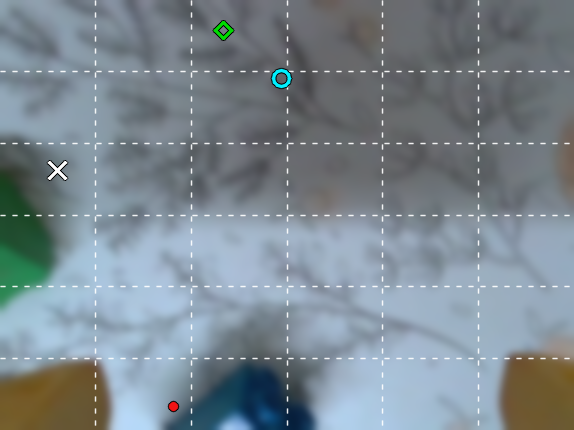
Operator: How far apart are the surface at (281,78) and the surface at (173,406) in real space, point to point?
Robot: 111 millimeters
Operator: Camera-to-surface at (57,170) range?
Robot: 160 millimeters
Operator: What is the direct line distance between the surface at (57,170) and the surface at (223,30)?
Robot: 67 millimeters
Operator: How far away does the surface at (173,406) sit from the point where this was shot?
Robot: 170 millimeters
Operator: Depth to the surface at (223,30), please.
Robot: 155 millimeters
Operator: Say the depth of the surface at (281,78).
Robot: 157 millimeters
